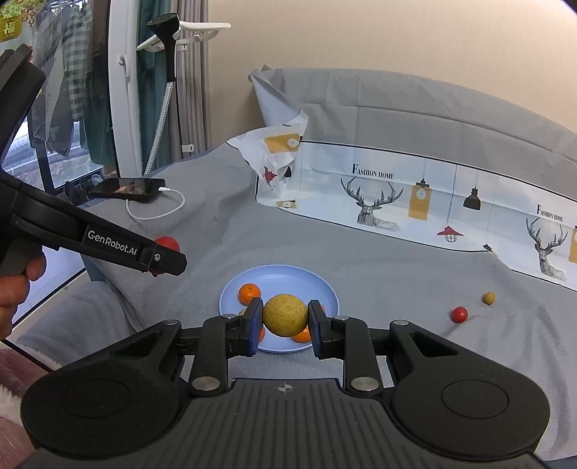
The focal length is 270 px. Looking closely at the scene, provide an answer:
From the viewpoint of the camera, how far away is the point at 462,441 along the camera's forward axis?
0.106ft

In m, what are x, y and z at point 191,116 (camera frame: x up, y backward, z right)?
(0.527, -0.999, -0.400)

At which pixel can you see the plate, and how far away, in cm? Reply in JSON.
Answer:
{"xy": [285, 276], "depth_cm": 50.3}

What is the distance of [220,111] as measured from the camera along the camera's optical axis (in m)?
1.087

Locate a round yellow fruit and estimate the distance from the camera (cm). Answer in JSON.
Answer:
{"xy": [285, 315], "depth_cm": 12.2}

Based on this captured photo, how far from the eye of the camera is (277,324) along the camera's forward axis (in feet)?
0.397

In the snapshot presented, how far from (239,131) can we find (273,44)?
41.2cm

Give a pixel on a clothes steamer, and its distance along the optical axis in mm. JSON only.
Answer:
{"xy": [170, 53], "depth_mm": 679}

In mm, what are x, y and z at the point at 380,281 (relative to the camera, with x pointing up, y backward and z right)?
(-78, -514, 186)

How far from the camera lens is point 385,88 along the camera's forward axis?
65.2cm

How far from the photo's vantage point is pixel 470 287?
1.589 feet

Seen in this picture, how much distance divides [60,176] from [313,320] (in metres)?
2.882

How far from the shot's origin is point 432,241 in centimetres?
62.9

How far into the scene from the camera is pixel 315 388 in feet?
0.185

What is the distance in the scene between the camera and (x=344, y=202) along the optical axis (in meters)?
0.788

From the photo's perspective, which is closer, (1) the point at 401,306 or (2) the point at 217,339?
(2) the point at 217,339

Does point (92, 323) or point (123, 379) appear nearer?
point (123, 379)

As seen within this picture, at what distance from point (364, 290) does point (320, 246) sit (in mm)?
163

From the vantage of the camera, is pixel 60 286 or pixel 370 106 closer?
pixel 370 106

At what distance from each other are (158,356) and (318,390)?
0.045 m
